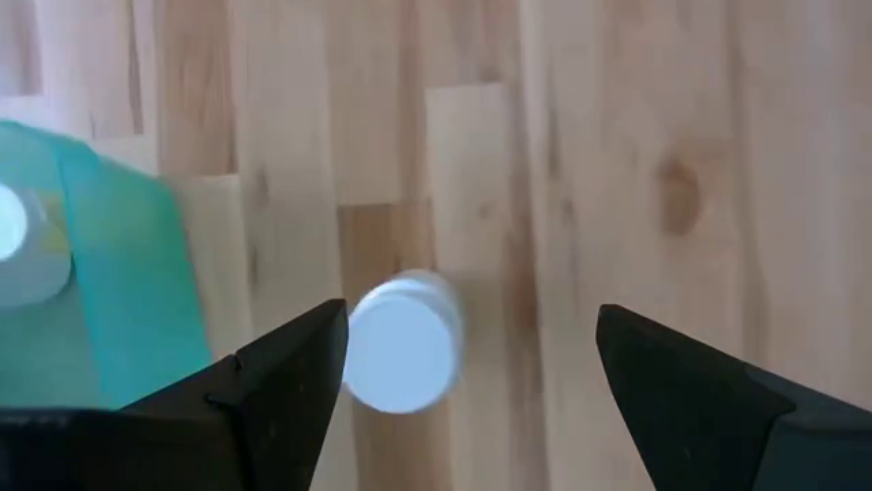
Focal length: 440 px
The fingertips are 9.4cm off the table.
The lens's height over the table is 20.3cm.
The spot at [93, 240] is 5.8cm above the table.
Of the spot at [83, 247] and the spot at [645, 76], the spot at [645, 76] is lower.
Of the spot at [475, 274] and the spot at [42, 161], the spot at [475, 274] is lower.
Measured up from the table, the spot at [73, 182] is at 6.0cm.
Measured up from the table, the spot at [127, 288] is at 4.7cm.
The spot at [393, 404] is 7.2cm above the table.
